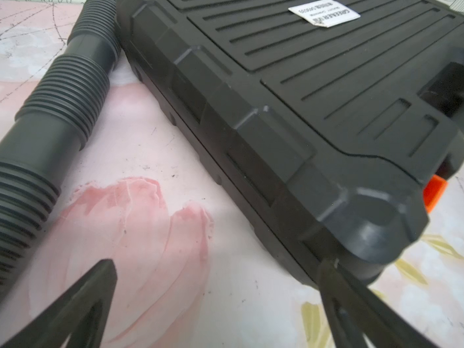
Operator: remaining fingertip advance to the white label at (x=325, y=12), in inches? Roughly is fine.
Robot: 7 in
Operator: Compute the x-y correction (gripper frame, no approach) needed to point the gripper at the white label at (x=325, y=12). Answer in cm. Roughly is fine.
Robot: right by 11 cm / up by 10 cm
